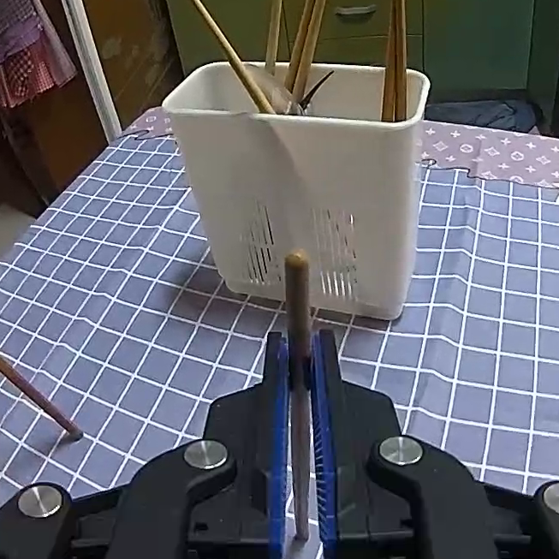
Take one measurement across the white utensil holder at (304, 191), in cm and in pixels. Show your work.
Physical size: about 13.9 cm
Edge pixels: (186, 179), (418, 196)
Apparent size = sqrt((418 - 186)^2 + (196 - 179)^2) = 233 px
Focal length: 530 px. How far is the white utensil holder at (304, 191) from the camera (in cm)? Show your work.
Distance = focal length * physical size / apparent size = 530 * 13.9 / 233 = 31.6 cm
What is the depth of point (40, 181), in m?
1.611
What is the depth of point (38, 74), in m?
1.271
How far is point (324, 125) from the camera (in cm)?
25.8
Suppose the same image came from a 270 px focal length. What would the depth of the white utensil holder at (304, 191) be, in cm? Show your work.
Distance = focal length * physical size / apparent size = 270 * 13.9 / 233 = 16.1 cm
